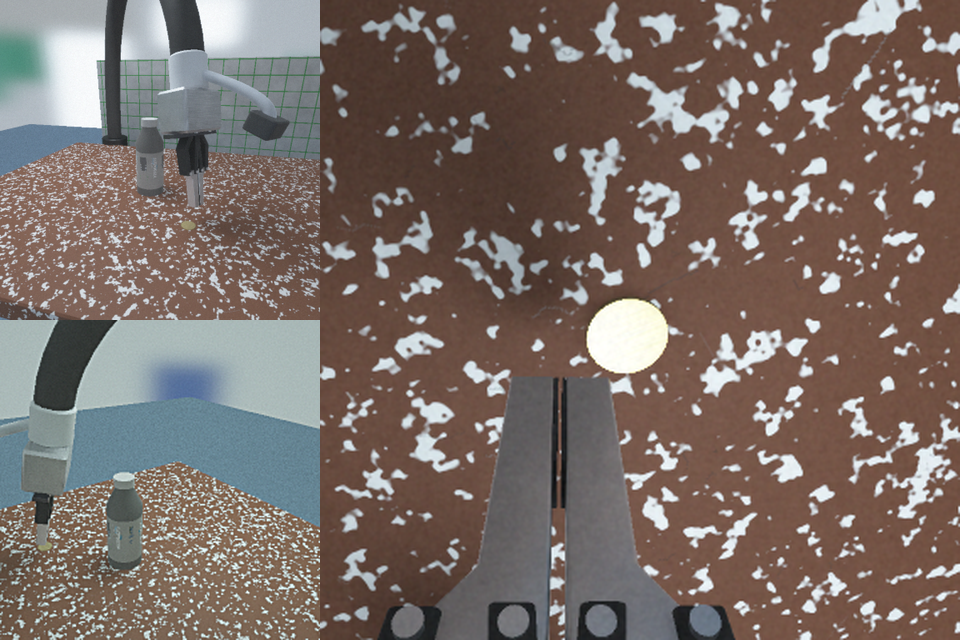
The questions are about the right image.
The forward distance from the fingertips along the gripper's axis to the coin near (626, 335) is 2.8 cm.
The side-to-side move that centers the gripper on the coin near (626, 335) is 1.8 cm right.
